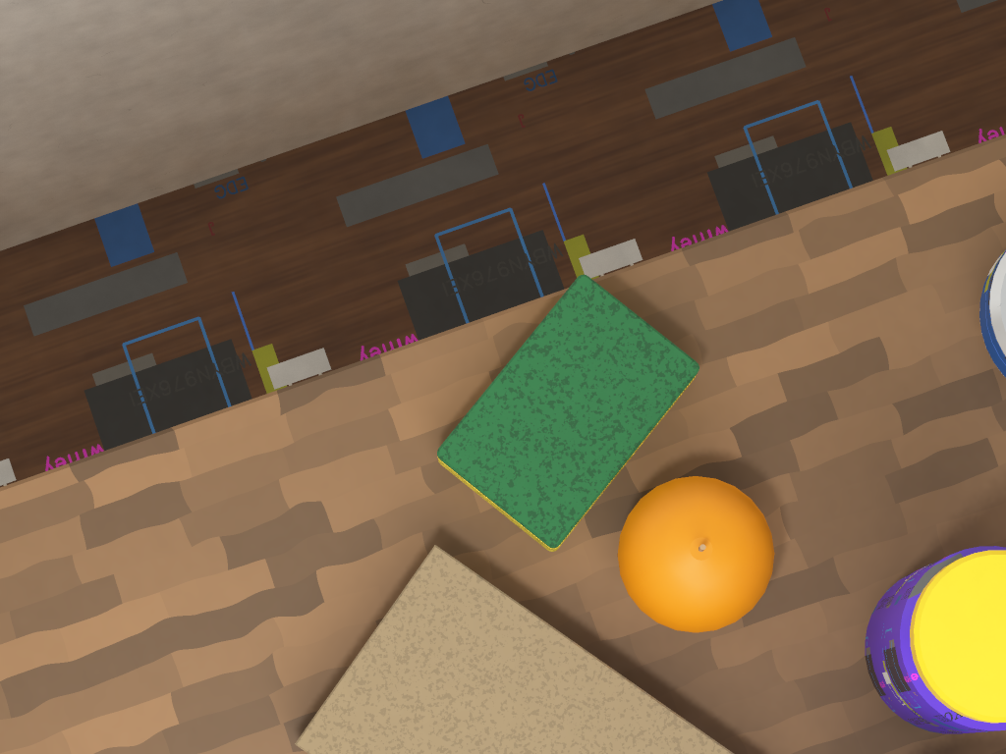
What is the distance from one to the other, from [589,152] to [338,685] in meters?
1.074

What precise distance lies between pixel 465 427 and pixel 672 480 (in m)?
0.095

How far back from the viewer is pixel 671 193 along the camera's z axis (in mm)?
2262

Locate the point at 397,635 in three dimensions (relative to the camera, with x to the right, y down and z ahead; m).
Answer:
(-0.046, 0.113, 1.251)

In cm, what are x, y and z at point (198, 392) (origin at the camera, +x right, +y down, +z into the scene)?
(-23.8, 1.2, 223.8)

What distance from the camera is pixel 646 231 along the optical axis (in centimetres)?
225.8

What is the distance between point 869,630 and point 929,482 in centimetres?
7.7

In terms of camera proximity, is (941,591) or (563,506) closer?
(941,591)

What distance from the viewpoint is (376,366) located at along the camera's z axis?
1304mm

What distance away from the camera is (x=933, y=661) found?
115.2 centimetres

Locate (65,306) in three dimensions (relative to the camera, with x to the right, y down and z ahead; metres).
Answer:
(-0.344, -0.055, 2.246)

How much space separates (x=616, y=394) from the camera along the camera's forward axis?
1.275 meters

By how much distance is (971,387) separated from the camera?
1.304 metres

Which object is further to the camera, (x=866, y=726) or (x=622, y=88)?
(x=622, y=88)

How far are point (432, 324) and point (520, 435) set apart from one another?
0.979 m

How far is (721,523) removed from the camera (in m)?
1.233

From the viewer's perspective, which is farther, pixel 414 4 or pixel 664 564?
pixel 414 4

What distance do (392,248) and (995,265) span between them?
3.325ft

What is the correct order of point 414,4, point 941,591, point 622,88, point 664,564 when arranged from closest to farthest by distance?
1. point 941,591
2. point 664,564
3. point 414,4
4. point 622,88

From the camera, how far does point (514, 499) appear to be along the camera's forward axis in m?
1.268

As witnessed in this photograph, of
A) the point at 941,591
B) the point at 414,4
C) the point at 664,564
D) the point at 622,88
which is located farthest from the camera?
the point at 622,88

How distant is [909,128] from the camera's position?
227.0cm

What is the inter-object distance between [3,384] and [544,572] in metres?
1.035
